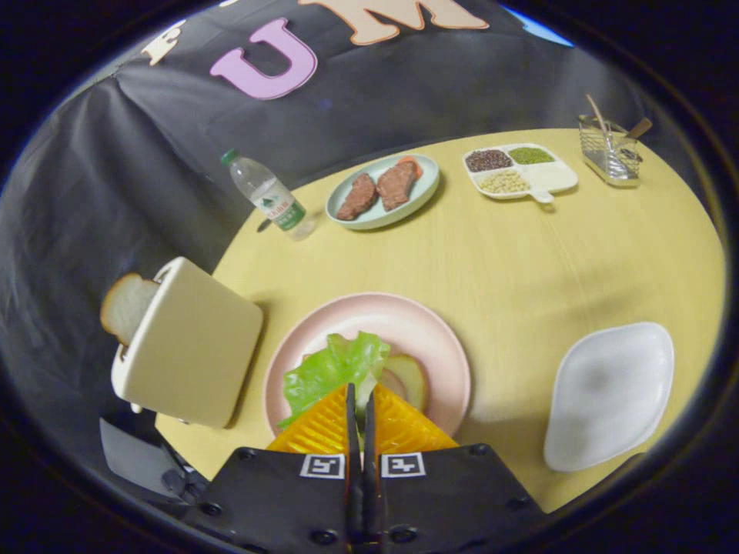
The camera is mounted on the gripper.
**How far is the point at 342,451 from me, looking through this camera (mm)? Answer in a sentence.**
The distance from the camera to the point at 342,451 is 73 millimeters.

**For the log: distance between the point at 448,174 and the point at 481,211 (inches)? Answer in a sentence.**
A straight line from the point at 448,174 to the point at 481,211 would be 5.5 inches long.

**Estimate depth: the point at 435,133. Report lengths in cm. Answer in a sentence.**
The camera sees the point at 435,133 at a depth of 53.3 centimeters.

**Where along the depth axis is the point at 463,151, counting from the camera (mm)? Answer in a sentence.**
Looking through the camera, the point at 463,151 is about 433 millimeters away.

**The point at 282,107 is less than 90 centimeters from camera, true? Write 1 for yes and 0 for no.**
1

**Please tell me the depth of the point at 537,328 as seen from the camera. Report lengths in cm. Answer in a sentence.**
The z-distance from the camera to the point at 537,328 is 18.9 centimeters.

